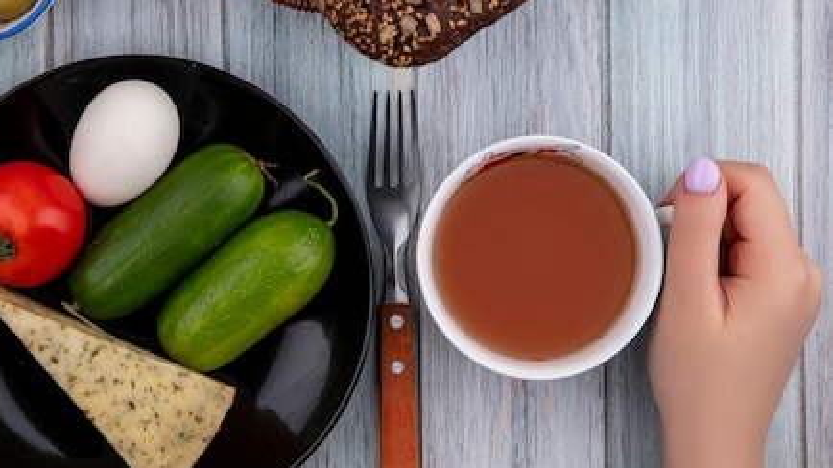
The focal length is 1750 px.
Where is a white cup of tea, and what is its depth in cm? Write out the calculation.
Location: (540, 257)
Edges: (417, 261), (661, 254)
Span in the image = sqrt((661 - 417)^2 + (261 - 254)^2) = 244 px
Real span ≈ 11.3 cm
Depth = focal length * real span / span in the image = 1750 * 11.3 / 244 = 81.0 cm
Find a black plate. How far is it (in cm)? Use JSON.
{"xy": [31, 401], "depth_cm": 83.8}
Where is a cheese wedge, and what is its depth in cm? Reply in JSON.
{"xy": [121, 390], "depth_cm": 81.8}
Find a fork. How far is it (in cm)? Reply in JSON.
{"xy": [394, 298], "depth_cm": 83.6}
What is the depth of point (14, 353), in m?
0.84
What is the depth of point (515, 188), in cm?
81.0
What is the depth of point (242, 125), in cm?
83.1
